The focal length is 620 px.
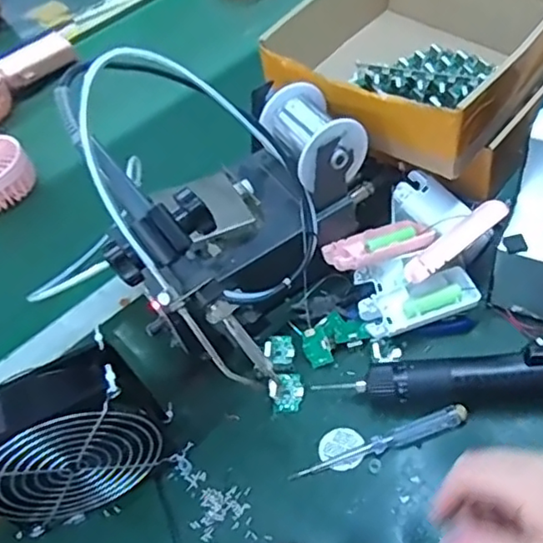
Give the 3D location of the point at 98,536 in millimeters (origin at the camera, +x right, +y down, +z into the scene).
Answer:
(-123, 194, 457)

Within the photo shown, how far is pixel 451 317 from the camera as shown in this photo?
0.496m

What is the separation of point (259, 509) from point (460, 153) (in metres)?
0.318

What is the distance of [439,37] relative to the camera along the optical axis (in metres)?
0.634

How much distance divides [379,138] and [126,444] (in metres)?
0.313

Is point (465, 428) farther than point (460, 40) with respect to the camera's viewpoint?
No

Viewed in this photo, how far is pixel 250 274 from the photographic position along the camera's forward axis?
1.653 ft

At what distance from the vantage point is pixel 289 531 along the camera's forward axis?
1.403 feet

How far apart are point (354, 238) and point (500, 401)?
0.619 feet

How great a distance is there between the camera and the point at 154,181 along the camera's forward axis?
0.648 meters

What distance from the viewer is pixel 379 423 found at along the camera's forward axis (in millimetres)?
467

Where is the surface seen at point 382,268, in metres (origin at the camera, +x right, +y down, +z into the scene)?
(0.097, -0.002, 0.528)

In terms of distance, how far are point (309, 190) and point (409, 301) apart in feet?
0.393

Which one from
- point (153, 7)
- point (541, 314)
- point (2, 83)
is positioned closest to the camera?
point (541, 314)

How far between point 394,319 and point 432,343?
1.50 inches

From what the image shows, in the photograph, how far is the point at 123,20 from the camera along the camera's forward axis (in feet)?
2.954

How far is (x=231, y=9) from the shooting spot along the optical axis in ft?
3.051

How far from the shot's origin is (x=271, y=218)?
20.58 inches

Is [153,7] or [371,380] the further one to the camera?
[153,7]

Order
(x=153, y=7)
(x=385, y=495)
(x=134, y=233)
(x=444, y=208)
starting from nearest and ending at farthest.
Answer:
(x=134, y=233)
(x=385, y=495)
(x=444, y=208)
(x=153, y=7)

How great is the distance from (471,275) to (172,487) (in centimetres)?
29.2

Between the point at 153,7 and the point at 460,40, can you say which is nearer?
the point at 460,40

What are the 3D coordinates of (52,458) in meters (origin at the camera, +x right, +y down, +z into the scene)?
(-0.140, 0.123, 0.417)
